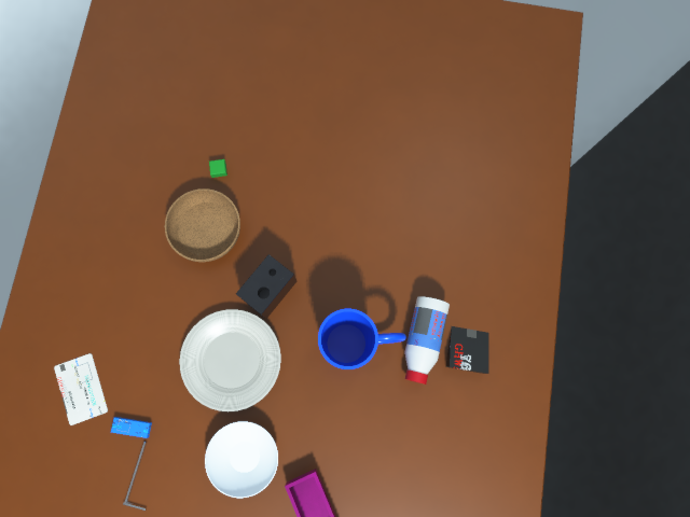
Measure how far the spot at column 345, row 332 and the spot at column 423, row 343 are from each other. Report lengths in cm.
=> 11.5 cm
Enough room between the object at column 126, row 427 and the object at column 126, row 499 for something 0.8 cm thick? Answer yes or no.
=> No
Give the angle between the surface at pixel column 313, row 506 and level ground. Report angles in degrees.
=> 0 degrees
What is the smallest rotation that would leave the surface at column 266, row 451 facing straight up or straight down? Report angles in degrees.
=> 40 degrees
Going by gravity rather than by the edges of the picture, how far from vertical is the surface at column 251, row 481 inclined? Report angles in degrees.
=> 49 degrees
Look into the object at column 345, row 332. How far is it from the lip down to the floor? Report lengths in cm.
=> 10.1 cm
